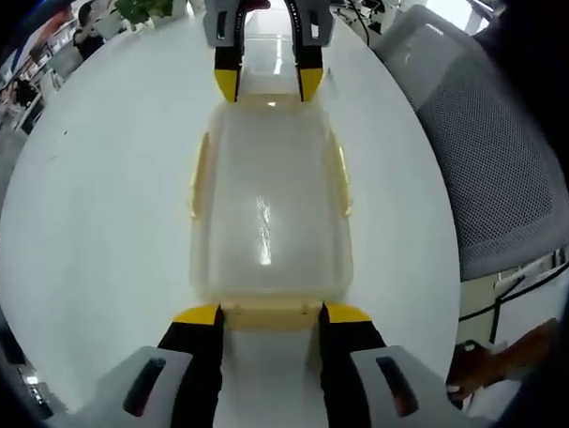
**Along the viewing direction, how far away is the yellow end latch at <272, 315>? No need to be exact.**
About 11 cm

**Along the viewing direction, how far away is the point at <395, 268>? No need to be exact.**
About 13 cm

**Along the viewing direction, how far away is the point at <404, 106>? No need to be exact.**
About 20 cm

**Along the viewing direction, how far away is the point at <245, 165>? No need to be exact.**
About 14 cm

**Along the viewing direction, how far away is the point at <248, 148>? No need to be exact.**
About 15 cm

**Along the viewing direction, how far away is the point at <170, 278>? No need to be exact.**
About 12 cm

